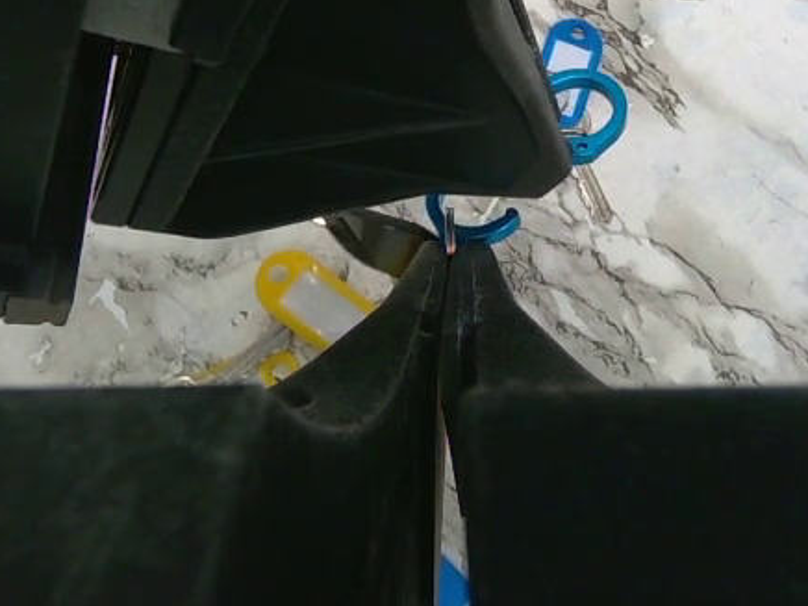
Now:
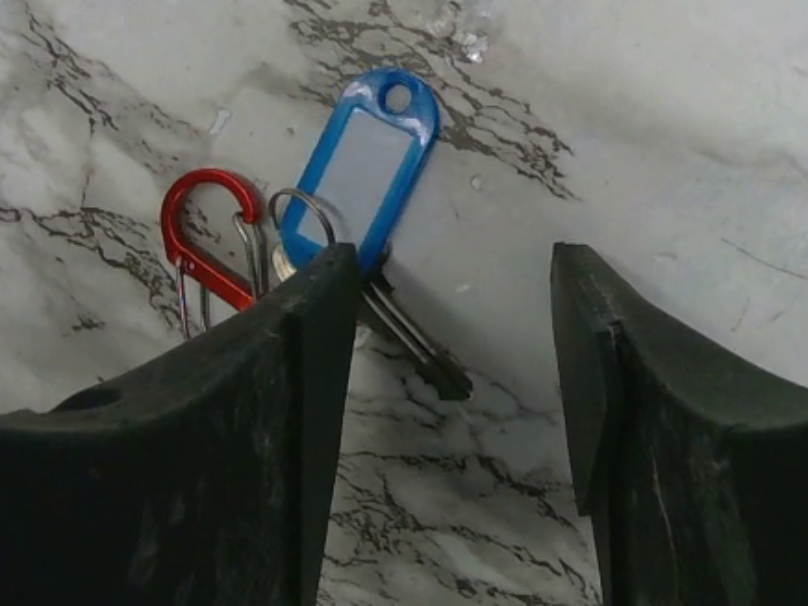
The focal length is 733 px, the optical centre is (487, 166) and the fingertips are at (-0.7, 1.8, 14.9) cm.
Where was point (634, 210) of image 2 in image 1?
[710, 145]
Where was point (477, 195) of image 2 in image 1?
[629, 110]
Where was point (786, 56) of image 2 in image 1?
[800, 97]
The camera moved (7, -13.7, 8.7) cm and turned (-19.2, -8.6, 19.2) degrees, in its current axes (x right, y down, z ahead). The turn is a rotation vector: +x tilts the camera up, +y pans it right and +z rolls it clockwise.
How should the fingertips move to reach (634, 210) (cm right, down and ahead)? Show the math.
Match in image 1: (710, 145)
Lens distortion: small
Corrected for the turn = (710, 145) rotated by (19.2, 8.6, -19.2) degrees = (795, -225)
Disparity in y = -225 - 210 = -435 px
Pixels from centre = -225 - 166 = -391 px
Depth = (focal length * move down - pixels from centre * move ahead) / disparity = (733 * (-13.7) - (-391) * 8.7) / (-435) = (-10042.1 - (-3401.7)) / (-435) = -6640.4 / (-435) = 15.3 cm
Right of the camera = (x - centre x) * depth / focal length = (634 - 487) * 15.3 / 733 = 3.1 cm
Down from the camera = (y - centre y) * depth / focal length = (210 - 166) * 15.3 / 733 = 0.9 cm
From the fingertips = (right, down, depth) - fingertips = (3.1, 0.9, 15.3) - (-0.7, 1.8, 14.9) = (3.8, -0.9, 0.4) cm
If I closed now, would that point be between the fingertips? maybe
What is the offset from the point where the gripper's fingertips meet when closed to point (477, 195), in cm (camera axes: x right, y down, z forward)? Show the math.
Match in image 1: (629, 110)
Lens distortion: small
Corrected for the turn = (629, 110) rotated by (19.2, 8.6, -19.2) degrees = (691, -230)
Disparity in y = -230 - 195 = -425 px
Pixels from centre = -230 - 166 = -396 px
Depth = (focal length * move down - pixels from centre * move ahead) / disparity = (733 * (-13.7) - (-396) * 8.7) / (-425) = (-10042.1 - (-3445.2)) / (-425) = -6596.9 / (-425) = 15.5 cm
Right of the camera = (x - centre x) * depth / focal length = (477 - 487) * 15.5 / 733 = -0.2 cm
Down from the camera = (y - centre y) * depth / focal length = (195 - 166) * 15.5 / 733 = 0.6 cm
From the fingertips = (right, down, depth) - fingertips = (-0.2, 0.6, 15.5) - (-0.7, 1.8, 14.9) = (0.5, -1.2, 0.6) cm
If I closed now, would that point be between the fingertips? maybe
